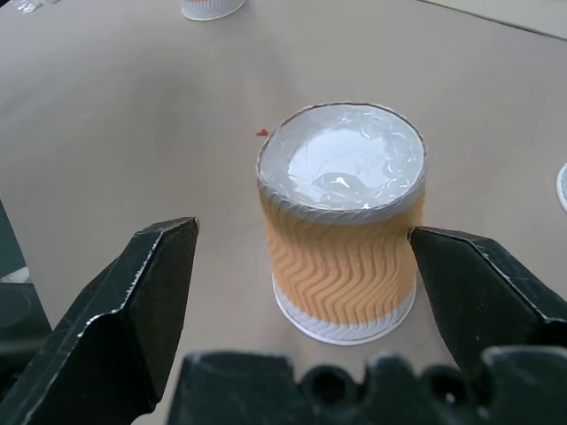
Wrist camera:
[INFO] the surface at (337, 190) distance from the surface at (313, 310): 62mm
[INFO] depth order the surface at (317, 334) vs the surface at (337, 190) - farther: The surface at (317, 334)
[INFO] closer one (the surface at (477, 252), the surface at (313, 310)): The surface at (477, 252)
